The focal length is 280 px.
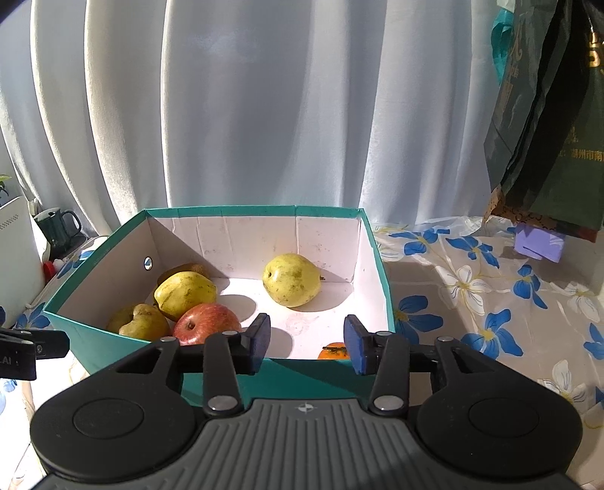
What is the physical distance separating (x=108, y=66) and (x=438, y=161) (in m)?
0.586

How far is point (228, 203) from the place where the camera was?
477mm

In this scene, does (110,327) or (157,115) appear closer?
(110,327)

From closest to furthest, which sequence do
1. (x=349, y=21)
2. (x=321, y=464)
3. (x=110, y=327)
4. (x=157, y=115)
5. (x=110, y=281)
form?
(x=321, y=464), (x=110, y=327), (x=110, y=281), (x=349, y=21), (x=157, y=115)

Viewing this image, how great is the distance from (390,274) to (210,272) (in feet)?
0.828

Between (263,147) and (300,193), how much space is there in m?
0.105

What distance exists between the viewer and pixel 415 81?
35.9 centimetres

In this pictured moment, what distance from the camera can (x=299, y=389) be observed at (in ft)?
0.531

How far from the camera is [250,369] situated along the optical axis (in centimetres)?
9.2

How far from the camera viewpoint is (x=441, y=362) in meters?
0.072

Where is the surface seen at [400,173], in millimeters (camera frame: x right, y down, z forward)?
(165, -139, 456)

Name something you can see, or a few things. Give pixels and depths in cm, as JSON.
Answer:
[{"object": "orange fruit", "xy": [332, 351], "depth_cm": 23.6}, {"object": "apple", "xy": [206, 324], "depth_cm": 23.4}, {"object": "purple block", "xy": [540, 241], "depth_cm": 29.3}]

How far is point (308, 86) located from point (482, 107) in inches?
11.98

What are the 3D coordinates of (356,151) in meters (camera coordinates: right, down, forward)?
(0.085, -0.172, 0.446)

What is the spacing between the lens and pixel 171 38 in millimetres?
284

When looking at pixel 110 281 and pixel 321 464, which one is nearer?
pixel 321 464

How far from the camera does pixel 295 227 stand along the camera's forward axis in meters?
0.333

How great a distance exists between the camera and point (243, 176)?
0.454 meters
